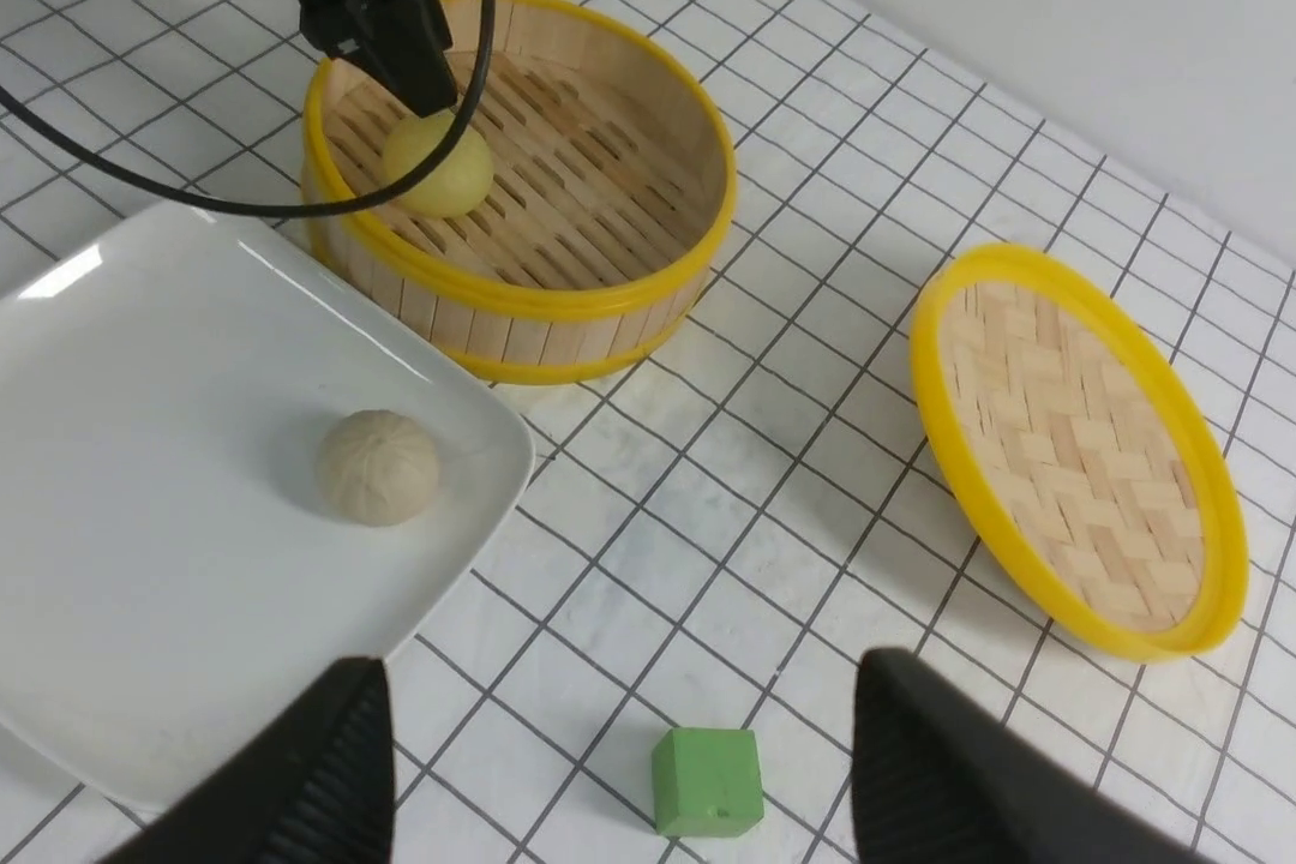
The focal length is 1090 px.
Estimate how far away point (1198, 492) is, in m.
0.589
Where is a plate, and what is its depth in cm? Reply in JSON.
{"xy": [54, 496], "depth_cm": 45.9}
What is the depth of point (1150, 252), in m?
0.705
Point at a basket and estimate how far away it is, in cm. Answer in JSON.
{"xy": [545, 286], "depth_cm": 54.9}
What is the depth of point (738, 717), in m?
0.474
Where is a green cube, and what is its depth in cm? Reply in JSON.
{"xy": [711, 805], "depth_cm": 41.2}
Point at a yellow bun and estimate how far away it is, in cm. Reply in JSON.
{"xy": [449, 193], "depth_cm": 54.3}
